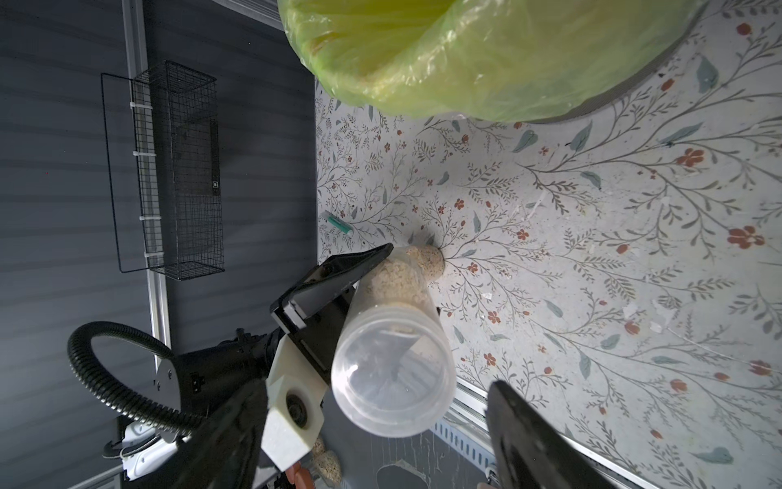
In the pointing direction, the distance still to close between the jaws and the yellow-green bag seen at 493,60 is 7cm.
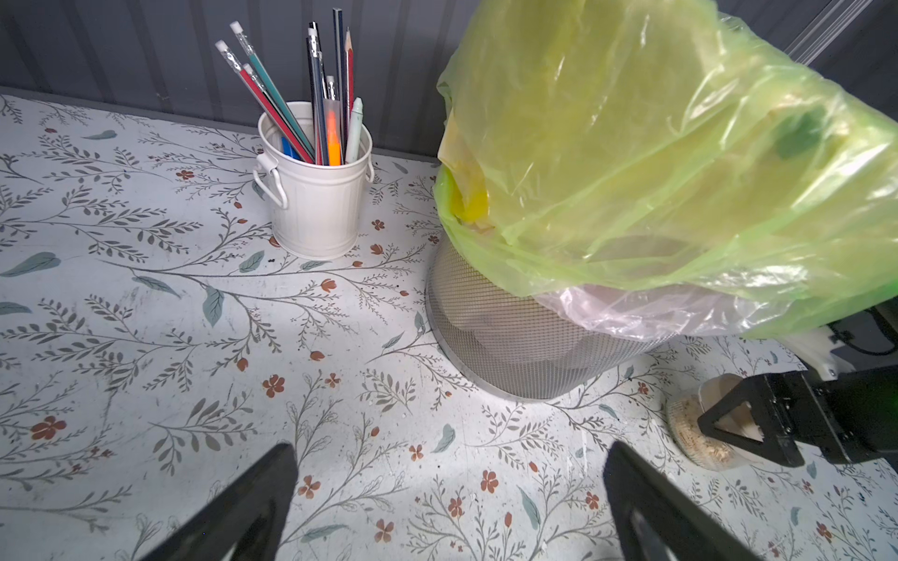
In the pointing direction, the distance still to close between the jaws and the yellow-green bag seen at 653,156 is 5cm.
